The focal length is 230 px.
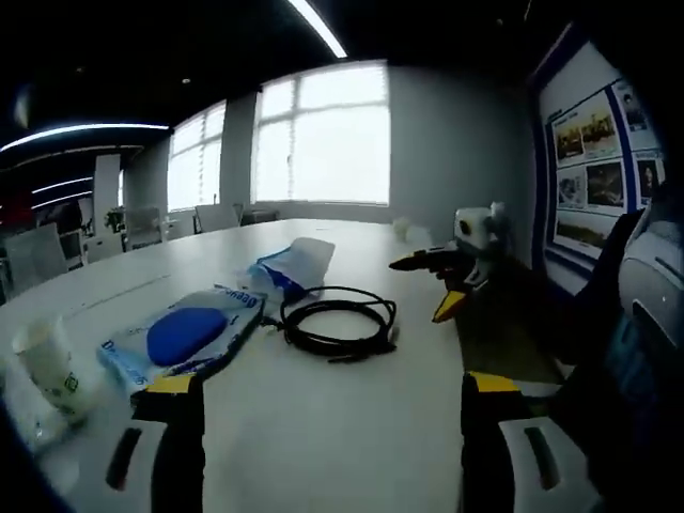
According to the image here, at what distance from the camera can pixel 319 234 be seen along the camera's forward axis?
104.3 cm

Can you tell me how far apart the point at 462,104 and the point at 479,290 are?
2.416m

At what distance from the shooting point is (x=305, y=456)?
10.8 cm

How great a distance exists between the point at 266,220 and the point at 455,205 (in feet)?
6.749

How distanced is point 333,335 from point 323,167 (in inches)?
97.42

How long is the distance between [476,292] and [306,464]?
0.278 m

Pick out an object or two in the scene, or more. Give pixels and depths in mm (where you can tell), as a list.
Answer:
- flat blue packet (187, 333): 200 mm
- small pale cup (402, 227): 1016 mm
- white table (321, 428): 133 mm
- clear bag (292, 267)
- black coiled cable (340, 321)
- paper cup (48, 369)

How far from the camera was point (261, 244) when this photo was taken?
2.601 feet

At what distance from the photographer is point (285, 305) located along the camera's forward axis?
0.320 m

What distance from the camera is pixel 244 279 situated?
34.7 centimetres

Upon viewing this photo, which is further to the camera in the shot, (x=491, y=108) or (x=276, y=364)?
(x=491, y=108)

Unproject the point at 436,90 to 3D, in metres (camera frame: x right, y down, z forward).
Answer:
(1.033, -1.896, 1.620)

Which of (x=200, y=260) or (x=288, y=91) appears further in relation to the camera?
(x=288, y=91)

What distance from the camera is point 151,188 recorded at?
12.112 feet

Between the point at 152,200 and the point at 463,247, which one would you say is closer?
the point at 463,247

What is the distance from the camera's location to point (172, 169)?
3.495 meters

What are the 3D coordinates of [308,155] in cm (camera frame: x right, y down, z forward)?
(-34.5, -137.2, 240.7)

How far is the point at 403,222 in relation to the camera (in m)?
1.033
